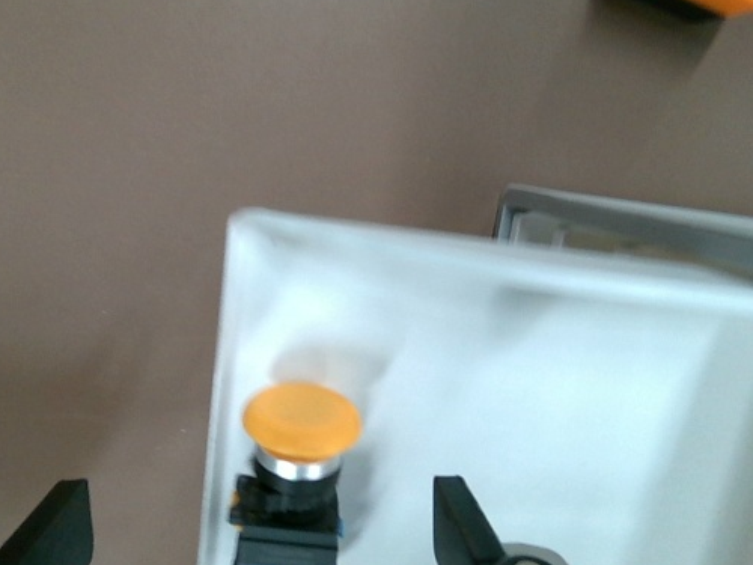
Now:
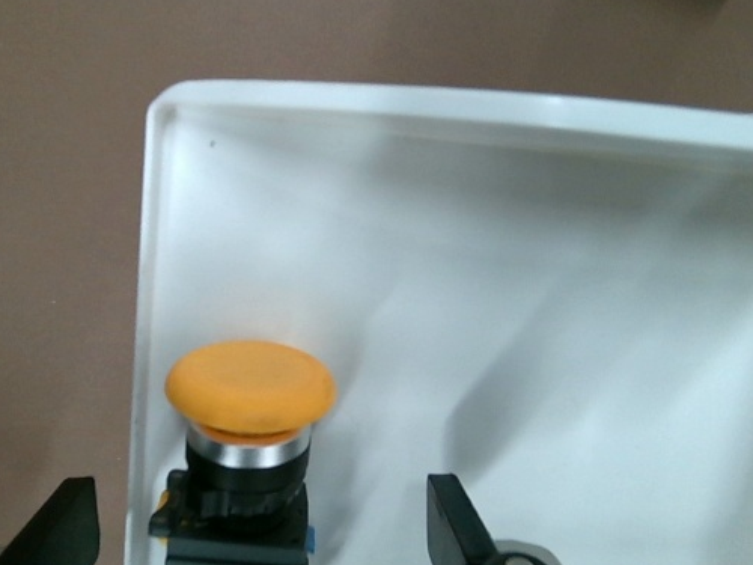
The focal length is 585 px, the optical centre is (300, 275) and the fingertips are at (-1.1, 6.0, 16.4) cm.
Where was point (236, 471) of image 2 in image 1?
[291, 481]
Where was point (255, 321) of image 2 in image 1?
[301, 368]
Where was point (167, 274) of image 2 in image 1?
[241, 334]
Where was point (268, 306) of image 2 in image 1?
[311, 357]
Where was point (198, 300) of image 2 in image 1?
[263, 350]
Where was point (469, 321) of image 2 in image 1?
[459, 371]
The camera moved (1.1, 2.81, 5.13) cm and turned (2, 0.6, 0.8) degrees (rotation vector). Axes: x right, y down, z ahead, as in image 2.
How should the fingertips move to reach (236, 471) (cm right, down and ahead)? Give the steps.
Match in image 1: (291, 481)
Lens distortion: small
Corrected for the turn = (291, 481) rotated by (-2, -0.6, -0.8) degrees = (288, 504)
Parallax in x = 288 - 236 = 52 px
Pixels from centre = 288 - 300 = -12 px
Depth = (focal length * move right - pixels from centre * move ahead) / parallax = (585 * 1.1 - (-12) * 5.13) / 52 = (643.5 - (-61.56)) / 52 = 705.06 / 52 = 13.6 cm
Right of the camera = (x - centre x) * depth / focal length = (236 - 300) * 13.6 / 585 = -1.5 cm
Down from the camera = (y - centre y) * depth / focal length = (471 - 275) * 13.6 / 585 = 4.6 cm
Offset = (right, down, depth) - fingertips = (-1.5, 4.6, 13.6) - (-1.1, 6.0, 16.4) = (-0.4, -1.4, -2.8) cm
Between the fingers? maybe
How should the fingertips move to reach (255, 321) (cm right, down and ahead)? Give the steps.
Match in image 1: (301, 368)
Lens distortion: small
Corrected for the turn = (301, 368) rotated by (-2, -0.6, -0.8) degrees = (296, 389)
Parallax in y = 389 - 321 = 68 px
Pixels from centre = 389 - 275 = 114 px
Depth = (focal length * move down - pixels from centre * move ahead) / parallax = (585 * 2.81 - 114 * 5.13) / 68 = (1643.85 - 584.82) / 68 = 1059.03 / 68 = 15.6 cm
Right of the camera = (x - centre x) * depth / focal length = (255 - 300) * 15.6 / 585 = -1.2 cm
Down from the camera = (y - centre y) * depth / focal length = (321 - 275) * 15.6 / 585 = 1.2 cm
Offset = (right, down, depth) - fingertips = (-1.2, 1.2, 15.6) - (-1.1, 6.0, 16.4) = (-0.1, -4.8, -0.8) cm
Between the fingers? no
